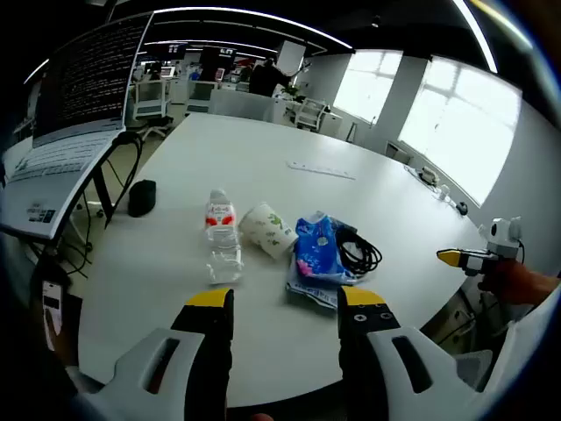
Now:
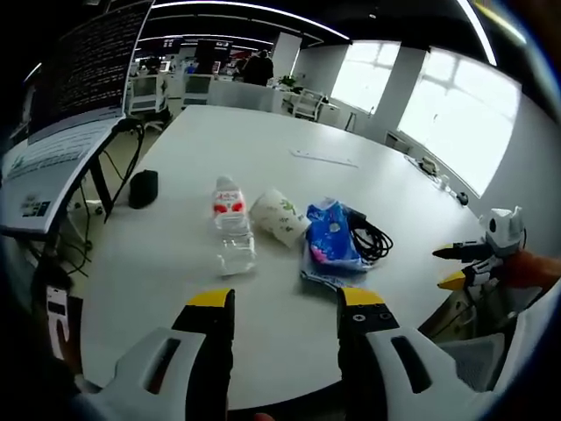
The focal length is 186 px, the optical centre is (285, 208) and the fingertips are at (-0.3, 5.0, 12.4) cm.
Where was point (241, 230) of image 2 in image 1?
[230, 242]
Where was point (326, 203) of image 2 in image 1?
[316, 216]
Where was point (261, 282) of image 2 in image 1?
[248, 292]
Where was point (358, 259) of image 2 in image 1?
[343, 273]
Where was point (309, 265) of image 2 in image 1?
[295, 277]
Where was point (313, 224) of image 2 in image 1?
[300, 238]
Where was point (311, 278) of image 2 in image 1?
[295, 290]
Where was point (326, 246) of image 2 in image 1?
[313, 259]
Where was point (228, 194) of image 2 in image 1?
[219, 207]
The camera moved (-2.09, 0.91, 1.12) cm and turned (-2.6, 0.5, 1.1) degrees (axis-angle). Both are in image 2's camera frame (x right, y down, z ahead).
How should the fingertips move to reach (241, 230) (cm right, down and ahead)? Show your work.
In image 1: (230, 242)
Lens distortion: too large to triangulate
Estimated depth ≈ 25.2 cm
Right of the camera ≈ -6.2 cm
Down from the camera ≈ 2.9 cm
Offset = (right, down, depth) - fingertips = (-6.2, 2.9, 25.2) - (-0.3, 5.0, 12.4) = (-5.9, -2.1, 12.8) cm
Between the fingers? no
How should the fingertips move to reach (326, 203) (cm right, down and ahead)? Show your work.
In image 1: (316, 216)
Lens distortion: small
With the camera's turn undone = (316, 216) rotated by (2.6, -0.5, -1.1) degrees = (314, 207)
Parallax in x = 314 - 326 = -12 px
Pixels from centre = 314 - 285 = 29 px
Depth = (focal length × move right - pixels from centre × move ahead) / parallax = (186 × (-2.09) - 29 × 1.12) / (-12) = (-388.74 - 32.48) / (-12) = -421.22 / (-12) = 35.1 cm
Right of the camera ≈ 7.8 cm
Down from the camera ≈ -1.1 cm
Offset = (right, down, depth) - fingertips = (7.8, -1.1, 35.1) - (-0.3, 5.0, 12.4) = (8.1, -6.1, 22.7) cm
Between the fingers? no
